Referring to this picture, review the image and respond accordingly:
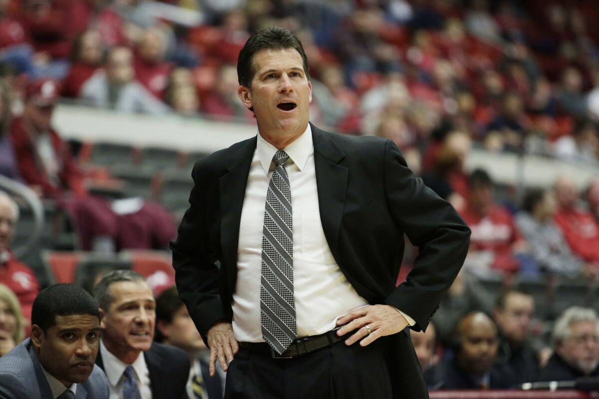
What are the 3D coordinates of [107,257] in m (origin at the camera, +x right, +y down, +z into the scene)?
(-1.24, 0.37, 10.96)

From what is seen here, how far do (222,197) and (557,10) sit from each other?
27.3 meters

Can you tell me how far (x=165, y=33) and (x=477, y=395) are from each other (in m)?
12.2

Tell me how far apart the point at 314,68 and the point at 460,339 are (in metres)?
11.3

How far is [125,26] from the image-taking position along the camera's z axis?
18.0 m

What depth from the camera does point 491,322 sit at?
9789mm

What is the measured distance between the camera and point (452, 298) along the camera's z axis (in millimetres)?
11625

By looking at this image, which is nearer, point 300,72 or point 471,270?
point 300,72

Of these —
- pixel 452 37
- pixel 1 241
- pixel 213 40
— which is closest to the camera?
pixel 1 241

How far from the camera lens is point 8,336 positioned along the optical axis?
695 cm

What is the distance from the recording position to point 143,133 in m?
16.2

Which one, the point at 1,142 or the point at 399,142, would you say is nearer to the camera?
the point at 1,142

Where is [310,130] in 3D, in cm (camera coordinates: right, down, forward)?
(3, -21, 508)

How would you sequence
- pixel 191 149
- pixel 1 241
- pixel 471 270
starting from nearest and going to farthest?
pixel 1 241
pixel 471 270
pixel 191 149

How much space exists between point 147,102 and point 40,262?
235 inches

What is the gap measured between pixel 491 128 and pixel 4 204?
13505 millimetres

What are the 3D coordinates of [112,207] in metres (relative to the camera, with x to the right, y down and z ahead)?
(-1.34, 0.06, 12.12)

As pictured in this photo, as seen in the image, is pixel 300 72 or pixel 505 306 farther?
pixel 505 306

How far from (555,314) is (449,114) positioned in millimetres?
7492

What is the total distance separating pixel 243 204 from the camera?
4.95 meters

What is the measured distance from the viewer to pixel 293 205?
189 inches

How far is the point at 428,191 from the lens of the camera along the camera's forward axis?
4.81 m

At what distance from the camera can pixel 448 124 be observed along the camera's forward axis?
16953mm
